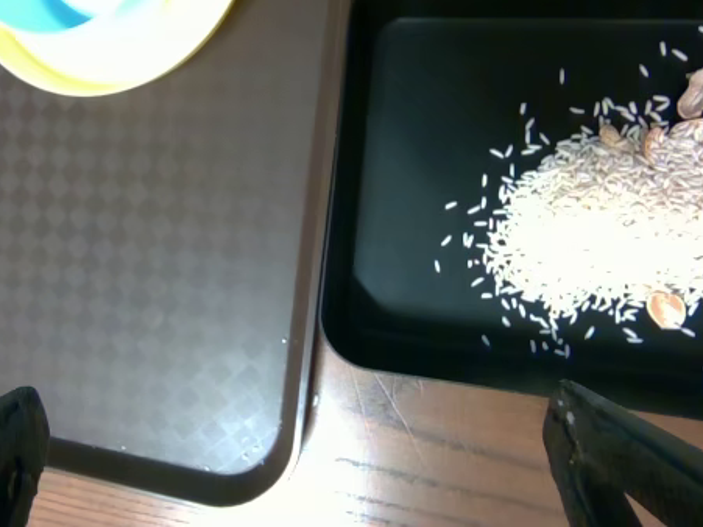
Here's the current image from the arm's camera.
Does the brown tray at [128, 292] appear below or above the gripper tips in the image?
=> Above
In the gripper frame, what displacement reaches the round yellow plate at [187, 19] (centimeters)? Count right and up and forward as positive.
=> -5.6, 6.8, 23.7
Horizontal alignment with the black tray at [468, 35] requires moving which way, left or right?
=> right
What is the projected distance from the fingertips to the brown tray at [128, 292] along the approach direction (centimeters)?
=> 18.8
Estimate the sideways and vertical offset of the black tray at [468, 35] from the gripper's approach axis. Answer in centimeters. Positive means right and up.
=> 9.2, 6.2
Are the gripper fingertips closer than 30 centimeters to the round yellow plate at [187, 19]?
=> Yep
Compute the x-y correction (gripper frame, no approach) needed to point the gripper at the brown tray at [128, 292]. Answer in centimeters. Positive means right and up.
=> -9.4, -7.9
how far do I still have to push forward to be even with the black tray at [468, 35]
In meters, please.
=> 0.207
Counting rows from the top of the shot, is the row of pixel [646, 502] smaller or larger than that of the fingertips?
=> Larger
